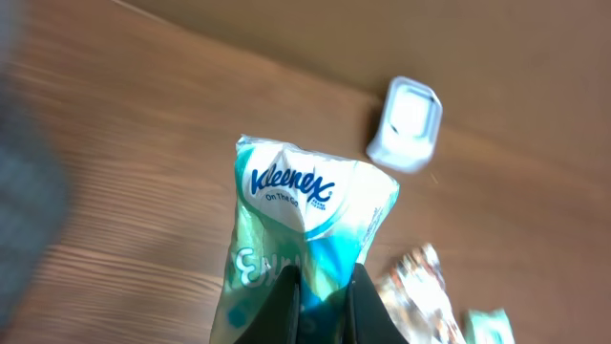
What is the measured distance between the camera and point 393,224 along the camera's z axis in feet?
1.65

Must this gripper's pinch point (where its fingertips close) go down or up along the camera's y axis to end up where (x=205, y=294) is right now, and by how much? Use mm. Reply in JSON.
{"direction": "down", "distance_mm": 119}

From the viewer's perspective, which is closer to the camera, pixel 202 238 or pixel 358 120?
pixel 202 238

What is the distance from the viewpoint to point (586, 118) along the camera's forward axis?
55.8 centimetres

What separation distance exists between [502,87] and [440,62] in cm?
12.3

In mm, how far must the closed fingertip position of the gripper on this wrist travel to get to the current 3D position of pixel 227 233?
347

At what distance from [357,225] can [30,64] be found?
557 mm

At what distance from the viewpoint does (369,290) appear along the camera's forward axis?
72 mm

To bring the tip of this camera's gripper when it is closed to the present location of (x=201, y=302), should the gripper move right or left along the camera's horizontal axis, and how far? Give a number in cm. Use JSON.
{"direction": "left", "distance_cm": 12.8}

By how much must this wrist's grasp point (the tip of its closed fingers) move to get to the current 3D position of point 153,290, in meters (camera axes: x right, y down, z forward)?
(-0.184, 0.109, 0.276)

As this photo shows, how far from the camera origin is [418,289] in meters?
0.44

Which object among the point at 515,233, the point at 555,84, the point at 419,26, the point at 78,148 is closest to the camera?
the point at 78,148

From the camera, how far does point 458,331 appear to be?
46.0 cm

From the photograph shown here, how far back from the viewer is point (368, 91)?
1.961 ft

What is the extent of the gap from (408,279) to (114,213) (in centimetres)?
40.4

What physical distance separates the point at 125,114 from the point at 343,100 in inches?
13.99

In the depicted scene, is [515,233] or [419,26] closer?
[419,26]

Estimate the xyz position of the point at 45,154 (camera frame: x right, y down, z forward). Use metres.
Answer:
(-0.334, -0.023, 0.392)

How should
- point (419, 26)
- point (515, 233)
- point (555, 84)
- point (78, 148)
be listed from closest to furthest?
point (78, 148) → point (419, 26) → point (555, 84) → point (515, 233)

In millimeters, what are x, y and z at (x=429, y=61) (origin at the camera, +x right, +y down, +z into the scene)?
(203, -184, 511)

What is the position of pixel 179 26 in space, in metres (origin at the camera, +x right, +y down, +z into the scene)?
(-0.217, -0.251, 0.529)

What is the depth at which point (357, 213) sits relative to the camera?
81 millimetres

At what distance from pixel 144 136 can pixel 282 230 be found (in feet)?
1.38

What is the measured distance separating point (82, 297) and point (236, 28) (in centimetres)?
44.7

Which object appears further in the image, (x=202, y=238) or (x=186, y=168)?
(x=186, y=168)

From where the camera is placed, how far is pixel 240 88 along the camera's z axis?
517 mm

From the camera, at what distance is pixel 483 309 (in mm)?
492
